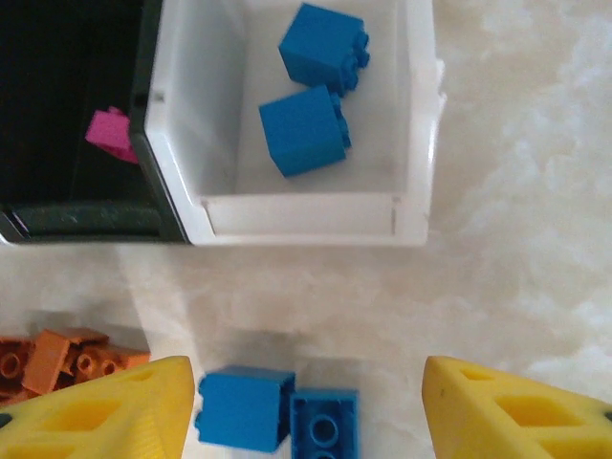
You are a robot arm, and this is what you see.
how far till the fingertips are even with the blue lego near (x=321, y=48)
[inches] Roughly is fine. 6in
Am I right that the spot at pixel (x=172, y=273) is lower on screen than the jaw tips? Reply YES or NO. NO
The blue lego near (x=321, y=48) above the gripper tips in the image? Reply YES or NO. YES
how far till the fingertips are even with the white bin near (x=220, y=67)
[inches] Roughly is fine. 6in
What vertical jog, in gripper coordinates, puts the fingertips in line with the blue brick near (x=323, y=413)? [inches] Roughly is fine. Down: 3in
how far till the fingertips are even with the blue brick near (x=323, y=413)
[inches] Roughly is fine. 2in
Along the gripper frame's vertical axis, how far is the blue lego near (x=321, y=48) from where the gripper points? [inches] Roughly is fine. Up: 3in
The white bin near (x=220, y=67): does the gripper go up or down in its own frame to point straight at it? Up
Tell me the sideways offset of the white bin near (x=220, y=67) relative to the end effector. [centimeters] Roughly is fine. Left: 5cm
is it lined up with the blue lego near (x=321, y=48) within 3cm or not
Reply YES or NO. NO
